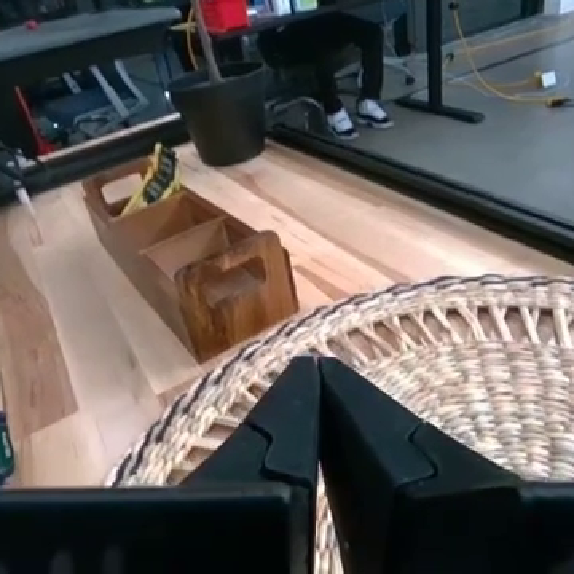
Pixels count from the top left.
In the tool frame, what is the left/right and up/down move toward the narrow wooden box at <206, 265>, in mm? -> To center the narrow wooden box at <206, 265> on the tool axis, the gripper moves 52 mm left and 40 mm down.
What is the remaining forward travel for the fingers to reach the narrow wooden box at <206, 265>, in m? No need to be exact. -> The narrow wooden box at <206, 265> is 0.20 m ahead.
